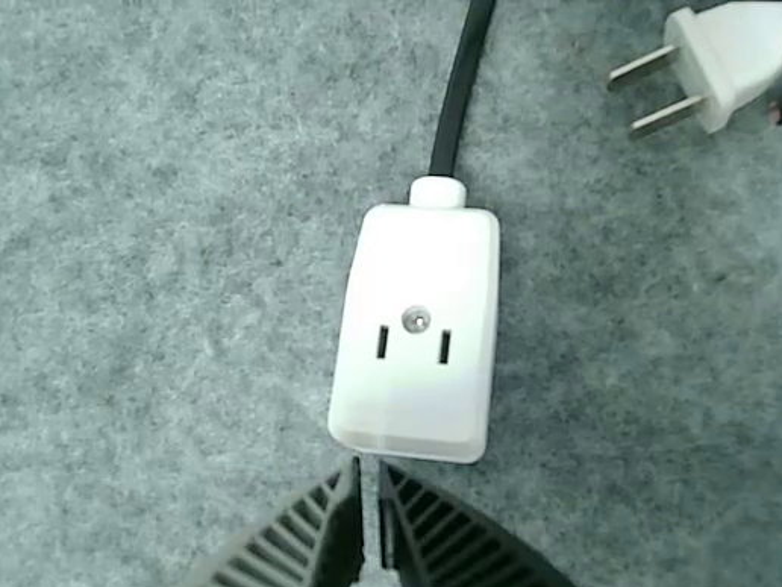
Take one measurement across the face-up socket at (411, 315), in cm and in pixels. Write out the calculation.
True size ≈ 3.0 cm
Edge pixels: (344, 308), (496, 325)
Size in the image = √((496 − 344)² + (325 − 308)²) = 153 px
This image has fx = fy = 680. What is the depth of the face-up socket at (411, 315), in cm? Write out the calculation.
Depth = focal length × true size / size in the image = 680 × 3.0 / 153 = 13.3 cm
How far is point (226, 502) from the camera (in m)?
0.154
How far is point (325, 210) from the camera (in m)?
0.157
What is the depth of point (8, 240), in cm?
16.6
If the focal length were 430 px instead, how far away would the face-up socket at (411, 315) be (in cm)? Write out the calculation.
Depth = focal length × true size / size in the image = 430 × 3.0 / 153 = 8.4 cm
